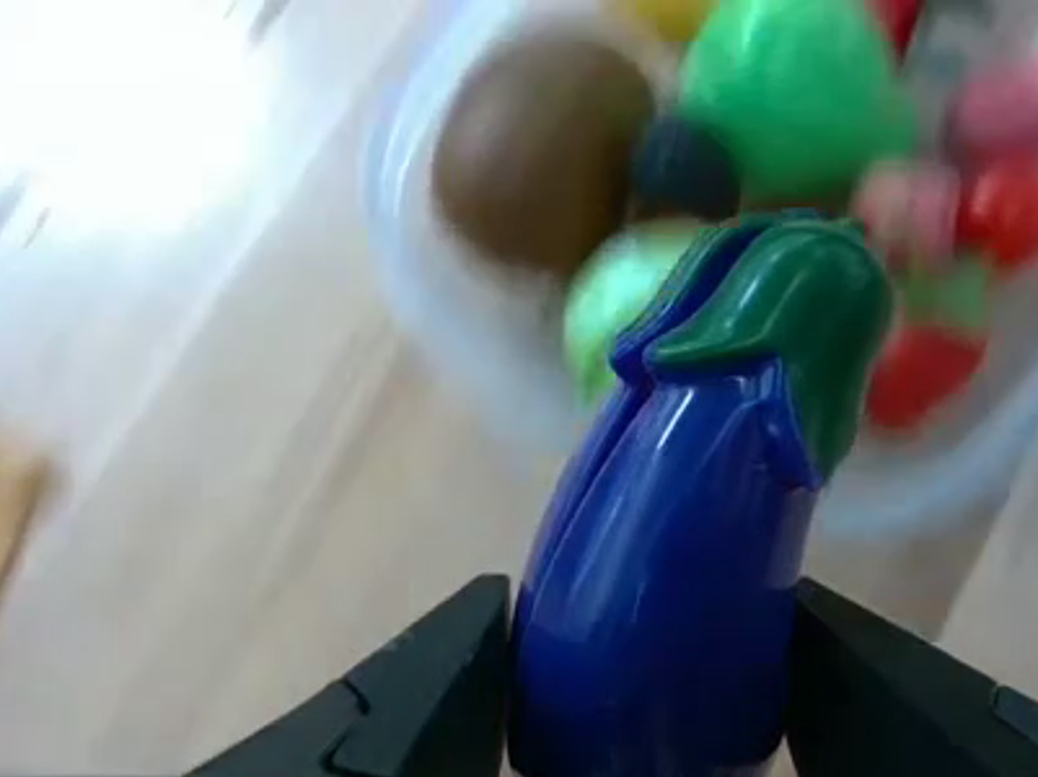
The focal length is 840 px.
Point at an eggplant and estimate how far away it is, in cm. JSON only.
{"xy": [653, 620], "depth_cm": 8.4}
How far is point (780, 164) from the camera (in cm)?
18.8
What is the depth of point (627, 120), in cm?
19.8
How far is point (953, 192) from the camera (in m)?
0.193
